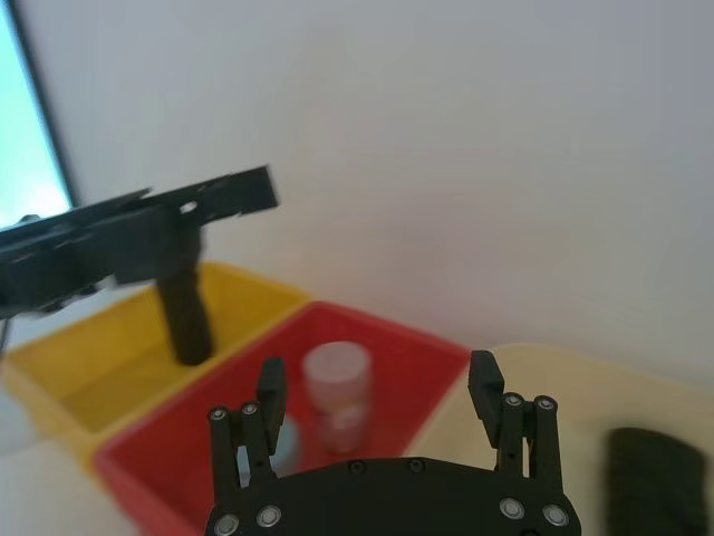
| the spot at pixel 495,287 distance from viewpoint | 42cm |
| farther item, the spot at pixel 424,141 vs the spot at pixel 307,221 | the spot at pixel 307,221 |
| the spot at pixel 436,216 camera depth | 43cm |
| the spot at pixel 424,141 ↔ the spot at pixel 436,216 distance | 7cm |
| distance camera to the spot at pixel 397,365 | 41cm |
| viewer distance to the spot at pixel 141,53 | 59cm |
